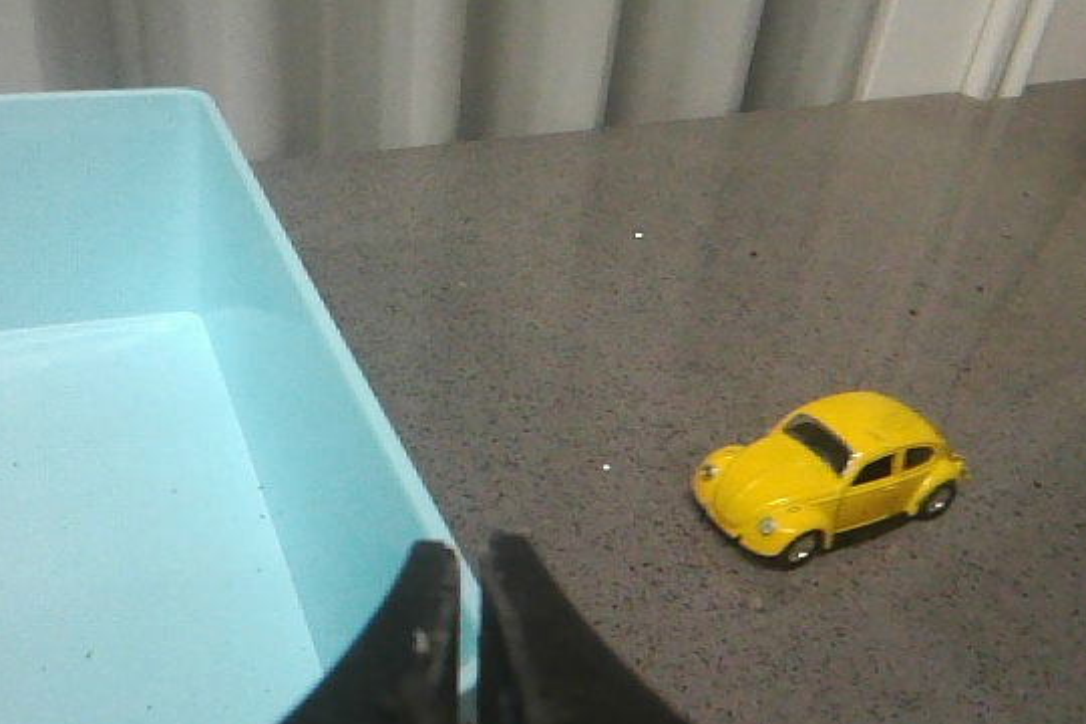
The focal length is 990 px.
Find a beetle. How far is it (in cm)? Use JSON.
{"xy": [853, 461], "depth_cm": 34.3}
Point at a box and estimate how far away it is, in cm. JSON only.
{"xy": [125, 495], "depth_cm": 34.2}
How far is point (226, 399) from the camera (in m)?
0.392
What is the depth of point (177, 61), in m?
0.587
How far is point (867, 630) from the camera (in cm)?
33.7
